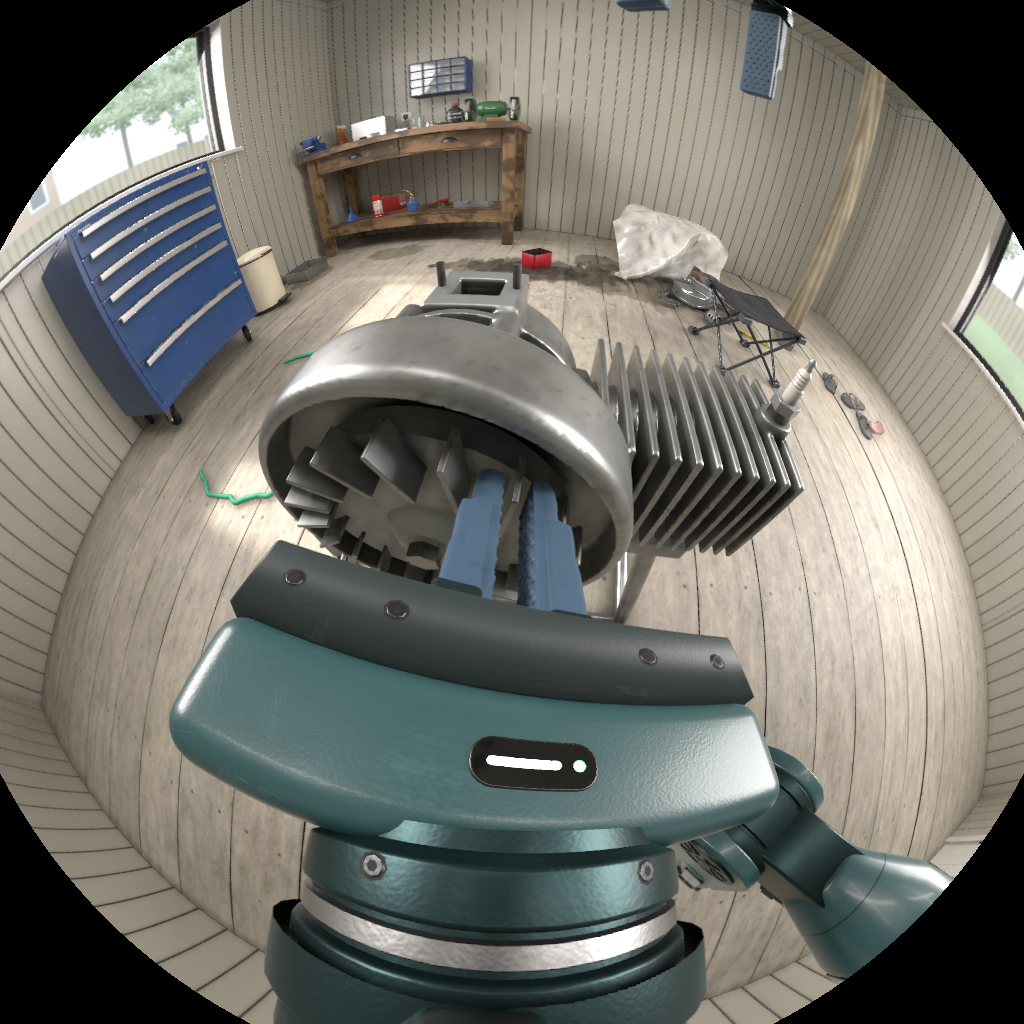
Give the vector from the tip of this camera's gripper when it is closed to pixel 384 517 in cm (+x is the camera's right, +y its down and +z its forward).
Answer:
(-8.1, 1.1, 5.6)

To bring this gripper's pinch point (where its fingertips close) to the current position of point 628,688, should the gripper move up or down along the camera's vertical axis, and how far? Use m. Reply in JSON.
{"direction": "down", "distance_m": 0.040}

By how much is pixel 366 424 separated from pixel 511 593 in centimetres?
16.3

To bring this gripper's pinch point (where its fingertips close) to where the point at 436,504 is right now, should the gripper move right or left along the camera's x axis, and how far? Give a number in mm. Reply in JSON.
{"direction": "left", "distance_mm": 41}

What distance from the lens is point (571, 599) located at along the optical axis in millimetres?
91

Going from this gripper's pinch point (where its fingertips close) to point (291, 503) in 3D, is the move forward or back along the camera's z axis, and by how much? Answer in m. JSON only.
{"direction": "forward", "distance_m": 0.023}

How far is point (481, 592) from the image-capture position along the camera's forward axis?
0.266 ft

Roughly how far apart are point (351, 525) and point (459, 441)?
0.140 meters

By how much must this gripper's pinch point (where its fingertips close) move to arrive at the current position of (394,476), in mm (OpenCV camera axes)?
(-50, -8, -12)

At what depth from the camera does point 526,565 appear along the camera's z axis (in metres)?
0.112

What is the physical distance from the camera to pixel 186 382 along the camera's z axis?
2.862 ft

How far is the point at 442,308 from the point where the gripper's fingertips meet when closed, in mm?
141

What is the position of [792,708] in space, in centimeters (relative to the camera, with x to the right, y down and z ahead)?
(63.5, 44.5, 51.0)

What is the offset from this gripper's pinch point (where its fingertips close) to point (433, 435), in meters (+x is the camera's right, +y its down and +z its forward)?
(-0.034, -0.026, -0.007)

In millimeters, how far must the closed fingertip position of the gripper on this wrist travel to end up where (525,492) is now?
17

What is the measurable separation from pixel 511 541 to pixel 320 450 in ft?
0.402

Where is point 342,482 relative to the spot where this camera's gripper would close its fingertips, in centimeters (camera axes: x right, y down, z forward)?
(-7.7, -0.6, -0.8)

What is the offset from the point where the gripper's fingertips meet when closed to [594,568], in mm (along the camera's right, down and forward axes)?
(56, 46, 78)

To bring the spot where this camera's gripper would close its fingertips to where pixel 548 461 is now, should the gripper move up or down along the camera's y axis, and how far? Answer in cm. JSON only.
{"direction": "up", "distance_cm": 1.9}

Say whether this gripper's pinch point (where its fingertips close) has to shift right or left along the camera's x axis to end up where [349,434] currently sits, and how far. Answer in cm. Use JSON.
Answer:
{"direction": "left", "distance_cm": 7.8}
